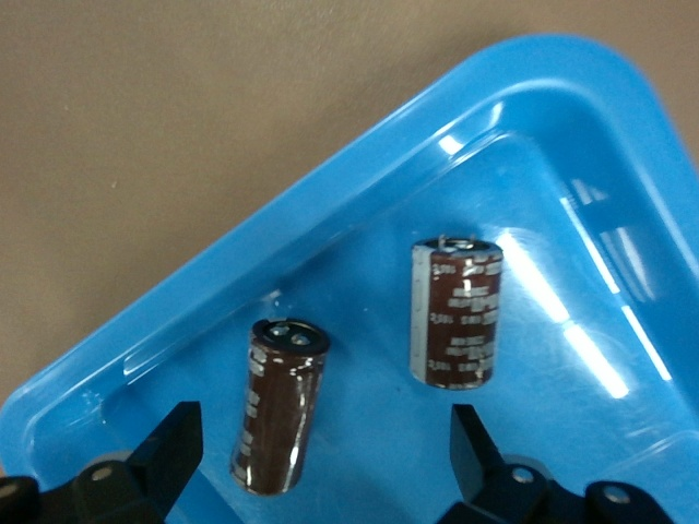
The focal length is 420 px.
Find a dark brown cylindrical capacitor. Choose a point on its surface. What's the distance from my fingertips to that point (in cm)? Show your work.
Where the fingertips would meet: pixel (326, 426), depth ≈ 16.4 cm
Dark brown cylindrical capacitor: pixel (287, 348), depth ≈ 14.8 cm
Forward = object depth - fingertip depth = 14.8 - 16.4 = -1.6 cm
Right of the fingertips ≈ -1.2 cm
Down from the fingertips ≈ -3.3 cm
Distance = √(forward² + right² + down²) = √((-1.6)² + (-1.2)² + (-3.3)²) = 3.9 cm
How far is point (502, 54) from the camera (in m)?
0.112
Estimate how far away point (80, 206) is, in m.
0.168
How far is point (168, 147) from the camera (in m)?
0.159
